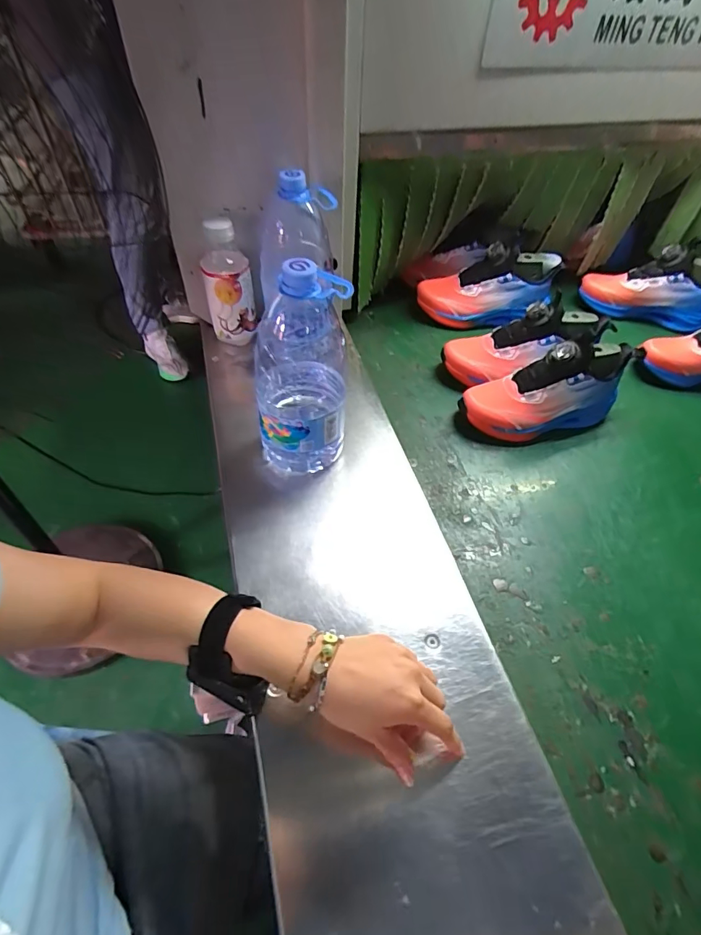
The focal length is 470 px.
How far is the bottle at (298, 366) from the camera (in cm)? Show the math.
Opposite edges: (306, 258), (295, 473)
Physical size ≈ 23.8 cm
Apparent size = sqrt((306 - 295)^2 + (473 - 258)^2) = 215 px
Depth = focal length * physical size / apparent size = 470 * 23.8 / 215 = 52.0 cm
